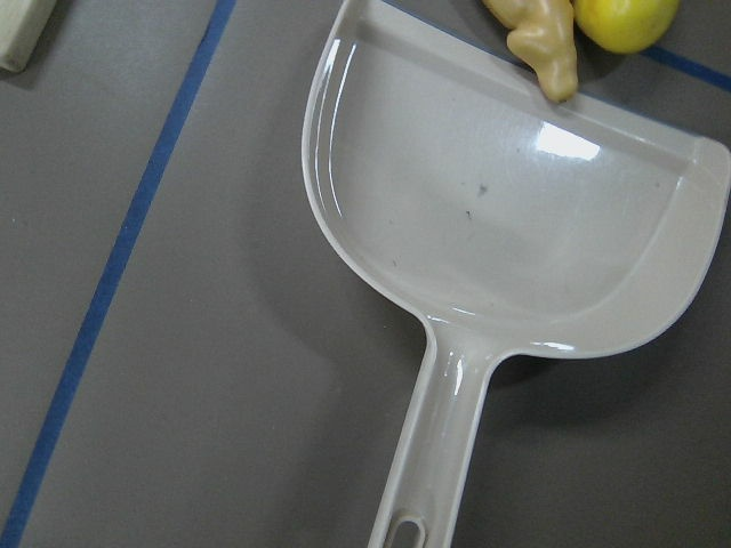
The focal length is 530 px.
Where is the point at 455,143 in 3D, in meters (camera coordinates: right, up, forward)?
(0.051, 0.077, 0.305)

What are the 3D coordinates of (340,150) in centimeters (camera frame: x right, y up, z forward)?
(-1.4, 7.2, 29.9)

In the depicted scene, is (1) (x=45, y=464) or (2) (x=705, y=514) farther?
(2) (x=705, y=514)

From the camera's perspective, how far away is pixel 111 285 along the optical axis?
11.14 inches

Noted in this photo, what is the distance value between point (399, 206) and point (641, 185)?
0.14 m

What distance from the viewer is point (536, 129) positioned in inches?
12.20

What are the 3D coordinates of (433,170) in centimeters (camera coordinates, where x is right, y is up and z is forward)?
(3.8, 6.1, 30.3)

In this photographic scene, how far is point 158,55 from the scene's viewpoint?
0.29m

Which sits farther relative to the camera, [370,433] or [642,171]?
[642,171]

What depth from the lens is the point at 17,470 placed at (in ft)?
0.90

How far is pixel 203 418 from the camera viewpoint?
282 millimetres

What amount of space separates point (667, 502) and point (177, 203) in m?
0.32

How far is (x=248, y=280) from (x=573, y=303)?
184 millimetres

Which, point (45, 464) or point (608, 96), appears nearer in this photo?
point (45, 464)

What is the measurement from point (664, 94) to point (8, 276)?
388 mm

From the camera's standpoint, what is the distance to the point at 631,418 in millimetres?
302

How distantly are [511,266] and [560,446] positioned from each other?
105 mm

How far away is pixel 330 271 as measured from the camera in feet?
0.96

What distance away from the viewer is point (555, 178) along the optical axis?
30.9 centimetres

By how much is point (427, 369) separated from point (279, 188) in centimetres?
13.0

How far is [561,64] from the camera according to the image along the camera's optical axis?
0.973 ft
